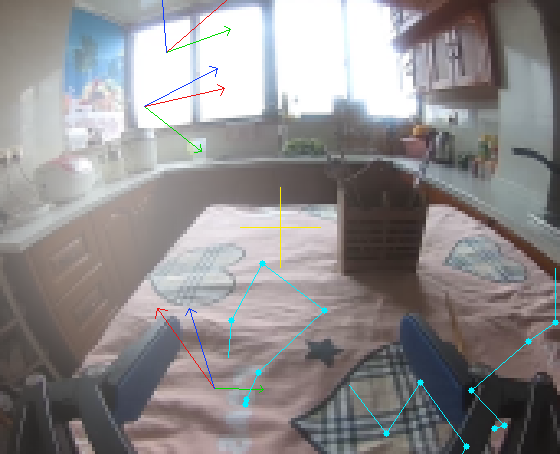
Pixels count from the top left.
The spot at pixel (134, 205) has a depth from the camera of 1.3 m.
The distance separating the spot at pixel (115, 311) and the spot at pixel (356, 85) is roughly 2.3 m.
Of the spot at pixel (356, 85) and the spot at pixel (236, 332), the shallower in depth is the spot at pixel (236, 332).
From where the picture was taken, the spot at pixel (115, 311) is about 1.0 m away.
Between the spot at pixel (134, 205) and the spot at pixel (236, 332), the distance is 1.2 m.
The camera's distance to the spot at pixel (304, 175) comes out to 1.5 m.
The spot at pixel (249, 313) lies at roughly 0.3 m from the camera.
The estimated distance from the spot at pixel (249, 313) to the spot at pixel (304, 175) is 1.3 m.
